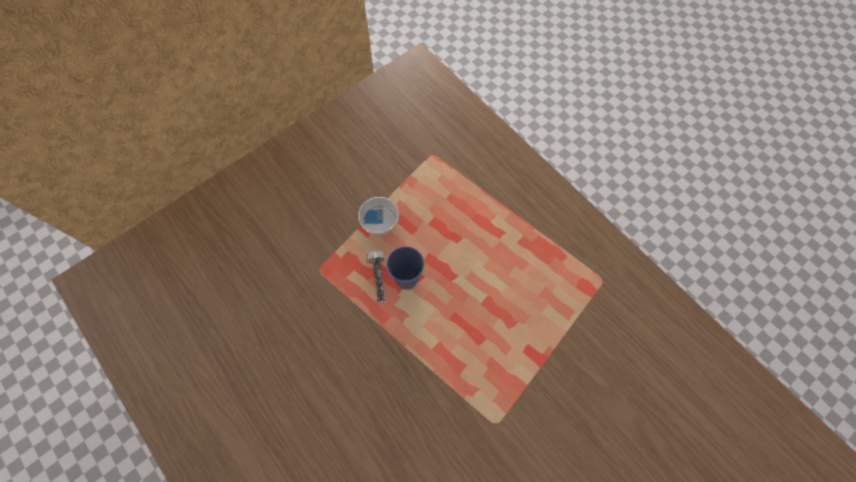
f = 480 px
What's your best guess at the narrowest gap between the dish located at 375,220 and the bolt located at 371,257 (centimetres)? 2.9
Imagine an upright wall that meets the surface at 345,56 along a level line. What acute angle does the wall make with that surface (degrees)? 0
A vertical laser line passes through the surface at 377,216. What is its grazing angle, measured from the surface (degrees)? 90
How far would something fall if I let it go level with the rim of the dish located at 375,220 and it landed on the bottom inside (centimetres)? 2.1
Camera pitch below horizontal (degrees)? 68
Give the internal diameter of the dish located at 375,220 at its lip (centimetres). 5.8
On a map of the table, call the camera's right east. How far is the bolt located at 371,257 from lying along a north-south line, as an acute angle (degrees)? 11
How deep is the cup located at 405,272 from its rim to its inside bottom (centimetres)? 6.9
